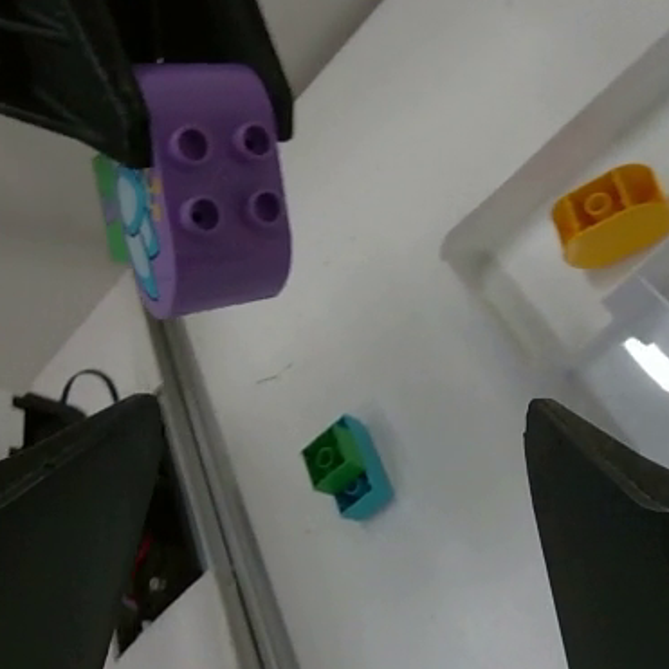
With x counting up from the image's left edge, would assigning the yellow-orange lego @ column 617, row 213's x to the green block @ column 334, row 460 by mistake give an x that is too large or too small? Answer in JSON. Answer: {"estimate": "too large"}
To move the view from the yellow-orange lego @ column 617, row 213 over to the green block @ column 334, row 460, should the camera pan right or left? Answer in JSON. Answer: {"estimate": "left"}
